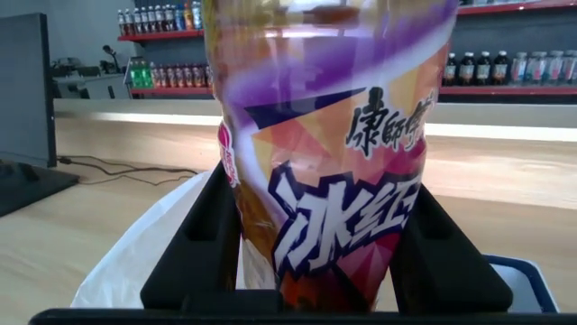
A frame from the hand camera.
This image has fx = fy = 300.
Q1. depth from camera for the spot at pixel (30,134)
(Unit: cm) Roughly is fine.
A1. 58

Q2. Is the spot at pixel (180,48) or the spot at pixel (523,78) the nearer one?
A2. spot at pixel (523,78)

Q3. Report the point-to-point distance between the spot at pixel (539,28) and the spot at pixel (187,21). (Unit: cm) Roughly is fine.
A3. 214

